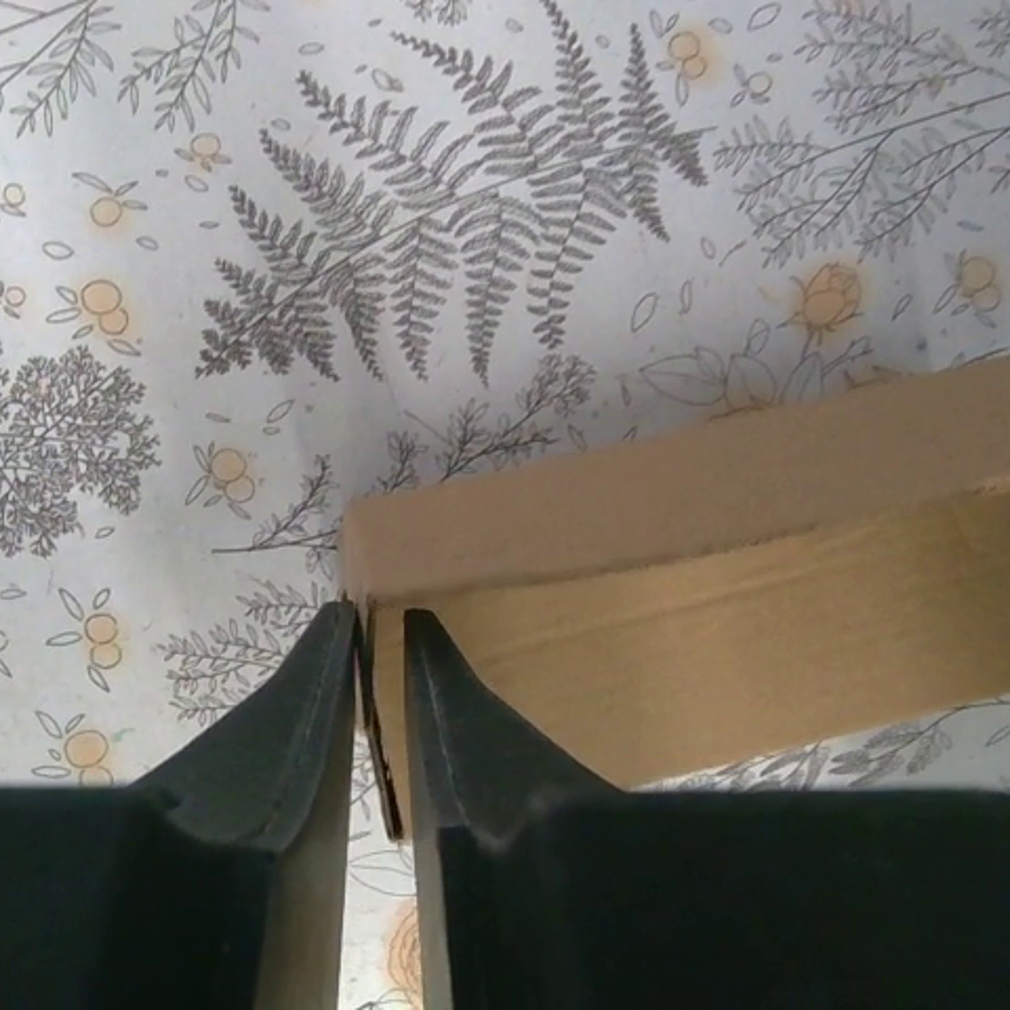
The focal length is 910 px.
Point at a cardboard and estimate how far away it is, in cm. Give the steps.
Location: (724, 590)
Edge pixels: (794, 407), (866, 727)
Apparent size = sqrt((866 - 794)^2 + (727 - 407)^2) = 328 px
True size: about 6.6 cm
Distance = focal length * true size / apparent size = 910 * 6.6 / 328 = 18.3 cm
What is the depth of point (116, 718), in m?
0.268
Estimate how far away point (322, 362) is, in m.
0.262
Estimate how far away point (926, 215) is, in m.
0.263
